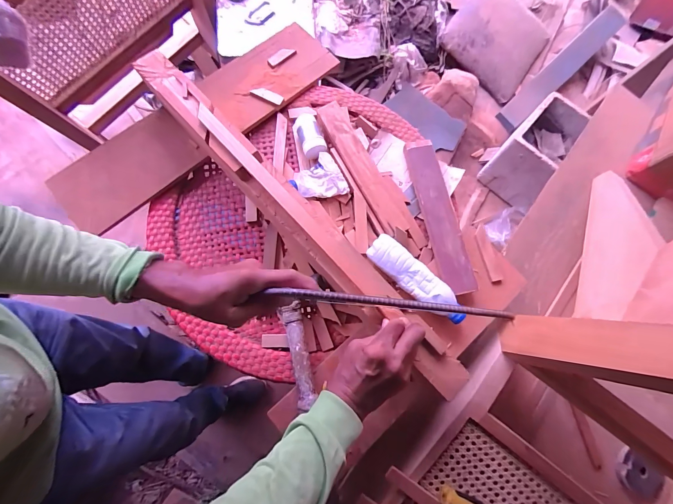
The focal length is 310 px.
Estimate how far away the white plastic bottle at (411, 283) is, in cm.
54.4
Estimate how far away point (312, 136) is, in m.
0.59
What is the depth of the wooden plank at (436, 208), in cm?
58.9
